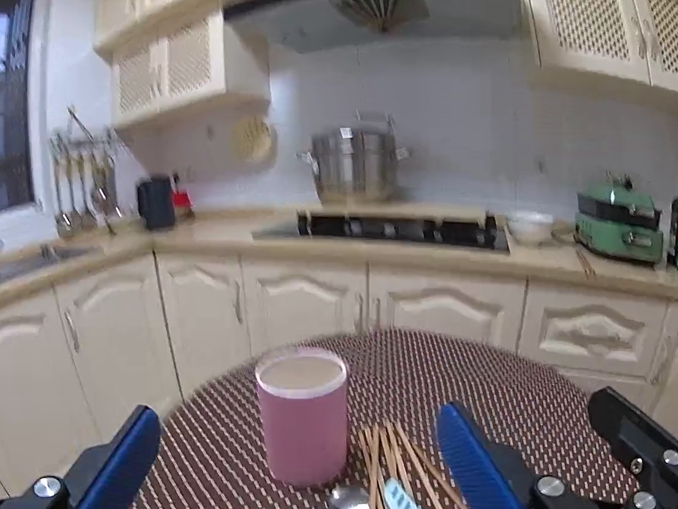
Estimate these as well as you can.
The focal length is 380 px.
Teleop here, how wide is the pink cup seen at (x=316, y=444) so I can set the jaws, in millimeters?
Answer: about 75mm
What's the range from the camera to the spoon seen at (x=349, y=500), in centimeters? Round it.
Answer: about 29cm
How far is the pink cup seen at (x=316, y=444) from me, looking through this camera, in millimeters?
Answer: about 312mm
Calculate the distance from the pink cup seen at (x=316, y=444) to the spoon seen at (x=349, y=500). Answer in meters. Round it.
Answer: about 0.06m
